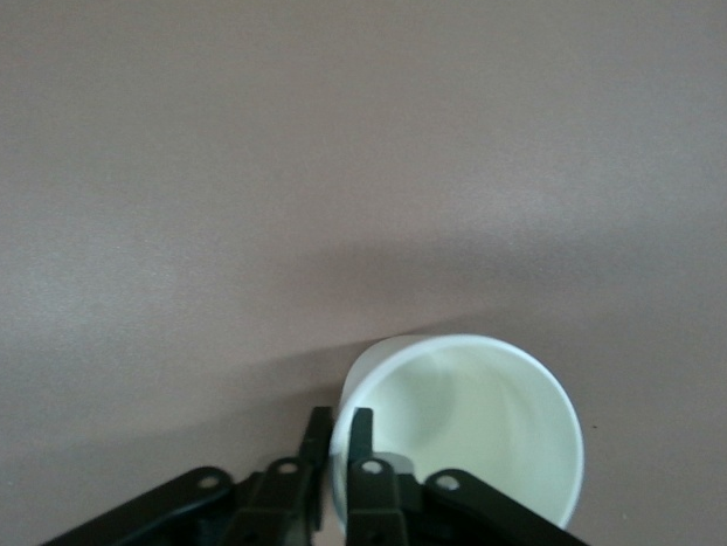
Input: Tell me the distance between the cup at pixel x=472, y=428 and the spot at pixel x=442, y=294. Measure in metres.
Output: ~0.06 metres
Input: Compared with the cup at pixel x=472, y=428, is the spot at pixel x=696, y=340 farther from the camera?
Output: Yes
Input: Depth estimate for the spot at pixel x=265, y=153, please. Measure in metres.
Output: ~0.21 metres
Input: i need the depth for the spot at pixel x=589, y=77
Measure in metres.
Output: ~0.23 metres
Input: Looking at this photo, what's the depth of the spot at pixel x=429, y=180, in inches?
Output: ~9 inches
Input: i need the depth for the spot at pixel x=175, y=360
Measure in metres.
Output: ~0.20 metres
